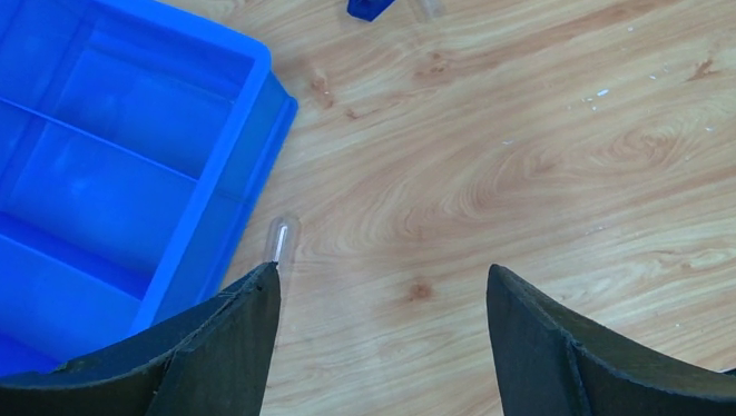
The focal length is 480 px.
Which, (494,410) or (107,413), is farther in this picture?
(494,410)

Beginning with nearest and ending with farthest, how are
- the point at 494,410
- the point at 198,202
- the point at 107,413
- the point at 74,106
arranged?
1. the point at 107,413
2. the point at 198,202
3. the point at 494,410
4. the point at 74,106

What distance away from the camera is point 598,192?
337 mm

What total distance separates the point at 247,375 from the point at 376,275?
23.8 cm

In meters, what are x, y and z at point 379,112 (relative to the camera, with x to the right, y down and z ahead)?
(0.009, -0.072, 0.365)

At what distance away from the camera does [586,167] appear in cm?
34.1

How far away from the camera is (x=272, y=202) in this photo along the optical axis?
36.5 centimetres

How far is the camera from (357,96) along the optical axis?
0.368m

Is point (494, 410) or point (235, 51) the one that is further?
point (494, 410)

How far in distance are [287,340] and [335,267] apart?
0.063m

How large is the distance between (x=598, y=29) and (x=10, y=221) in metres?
0.458

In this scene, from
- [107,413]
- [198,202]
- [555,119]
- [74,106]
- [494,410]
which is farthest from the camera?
[74,106]

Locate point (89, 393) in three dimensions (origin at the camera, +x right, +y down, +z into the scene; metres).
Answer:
(-0.030, 0.020, 0.053)

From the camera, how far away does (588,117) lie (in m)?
0.346

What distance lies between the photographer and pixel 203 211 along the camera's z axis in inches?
11.01

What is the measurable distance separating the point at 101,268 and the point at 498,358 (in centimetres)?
30.4

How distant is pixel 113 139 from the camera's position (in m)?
0.385

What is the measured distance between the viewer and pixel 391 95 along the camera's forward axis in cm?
36.5

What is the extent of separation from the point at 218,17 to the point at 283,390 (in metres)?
0.294

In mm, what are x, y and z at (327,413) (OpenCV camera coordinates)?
(-28, 146, 339)

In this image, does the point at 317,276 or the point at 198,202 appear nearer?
the point at 198,202

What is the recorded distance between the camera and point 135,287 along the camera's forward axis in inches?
12.81

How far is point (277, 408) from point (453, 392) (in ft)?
0.413
